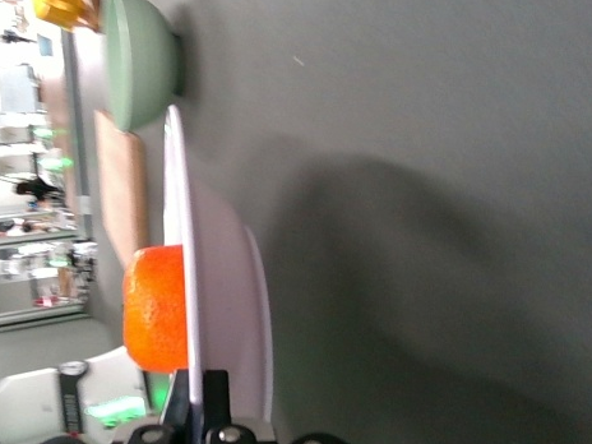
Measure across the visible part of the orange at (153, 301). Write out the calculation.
True size ≈ 5.6 cm
Endpoints: (151, 247), (156, 373)
Apparent size = √((156 − 151)² + (373 − 247)²) = 126 px
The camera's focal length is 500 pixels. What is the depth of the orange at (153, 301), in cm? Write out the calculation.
Depth = focal length × true size / apparent size = 500 × 5.6 / 126 = 22.2 cm
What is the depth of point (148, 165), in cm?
64.2
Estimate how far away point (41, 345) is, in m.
1.315
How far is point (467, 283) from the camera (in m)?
0.174
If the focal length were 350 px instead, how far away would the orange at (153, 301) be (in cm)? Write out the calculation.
Depth = focal length × true size / apparent size = 350 × 5.6 / 126 = 15.6 cm
